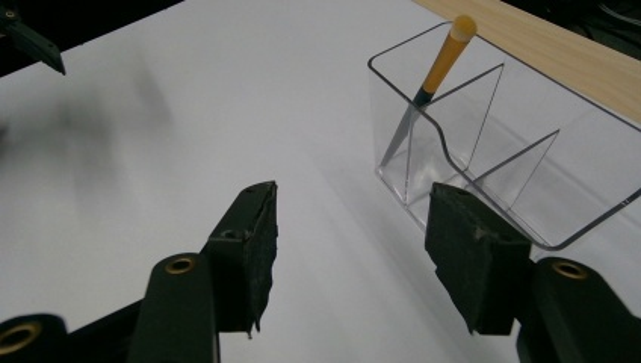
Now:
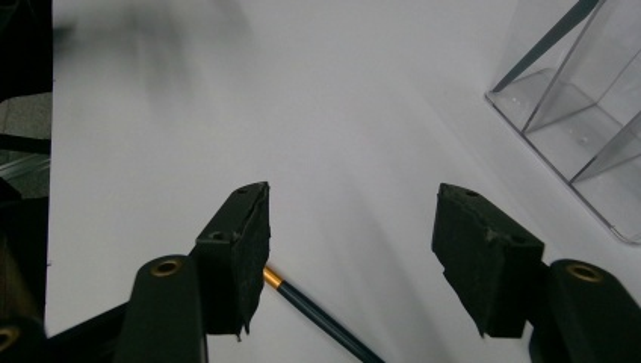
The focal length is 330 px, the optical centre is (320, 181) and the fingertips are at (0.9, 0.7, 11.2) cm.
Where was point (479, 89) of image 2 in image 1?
[370, 165]
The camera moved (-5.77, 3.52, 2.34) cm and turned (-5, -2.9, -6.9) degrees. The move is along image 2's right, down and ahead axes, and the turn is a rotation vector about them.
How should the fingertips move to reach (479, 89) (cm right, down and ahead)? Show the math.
Same point in image 1: (370, 165)
Lens distortion: small
Without the rotation = (370, 165) rotated by (5, 2.9, 6.9) degrees = (391, 143)
Shift in x = 391 - 479 = -88 px
Pixels from centre = 391 - 320 = 71 px
Depth = (focal length * move right - pixels from centre * move ahead) / shift = (330 * (-5.77) - 71 * 2.34) / (-88) = (-1904.1 - 166.14) / (-88) = -2070.24 / (-88) = 23.5 cm
Right of the camera ~ 11.5 cm
Down from the camera ~ -6.6 cm
Offset = (right, down, depth) - fingertips = (11.5, -6.6, 23.5) - (0.9, 0.7, 11.2) = (10.6, -7.3, 12.3) cm
Would the fingertips close on that exact spot? no
